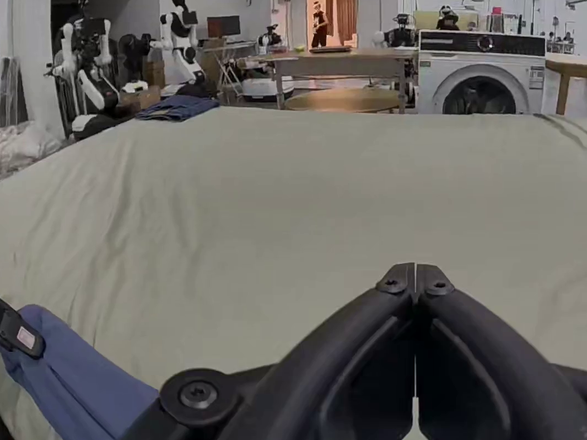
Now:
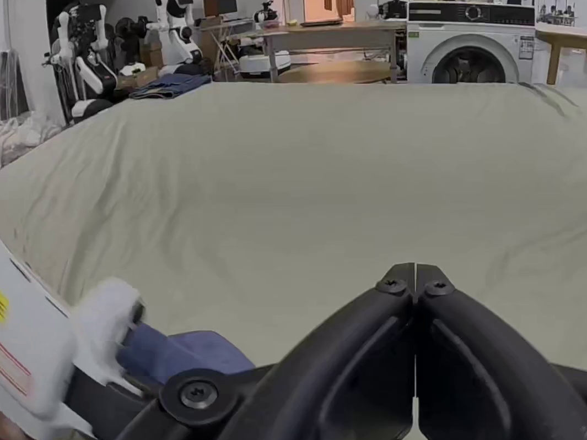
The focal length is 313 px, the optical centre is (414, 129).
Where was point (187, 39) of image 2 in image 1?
[190, 59]
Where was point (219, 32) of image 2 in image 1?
[222, 54]
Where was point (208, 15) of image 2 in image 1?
[212, 36]
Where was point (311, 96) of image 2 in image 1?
[324, 125]
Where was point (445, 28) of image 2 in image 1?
[457, 58]
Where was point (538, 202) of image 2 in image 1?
[574, 237]
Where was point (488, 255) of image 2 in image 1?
[536, 293]
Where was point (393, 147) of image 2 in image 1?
[421, 182]
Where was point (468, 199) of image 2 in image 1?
[507, 236]
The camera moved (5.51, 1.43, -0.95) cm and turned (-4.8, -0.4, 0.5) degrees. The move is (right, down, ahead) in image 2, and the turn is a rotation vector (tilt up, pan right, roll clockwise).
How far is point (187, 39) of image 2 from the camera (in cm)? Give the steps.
Match in image 1: (190, 59)
Lens distortion: too large to triangulate
Estimated depth: about 305.7 cm
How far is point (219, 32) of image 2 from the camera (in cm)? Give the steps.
Match in image 1: (222, 54)
Lens distortion: too large to triangulate
Estimated depth: about 408.1 cm
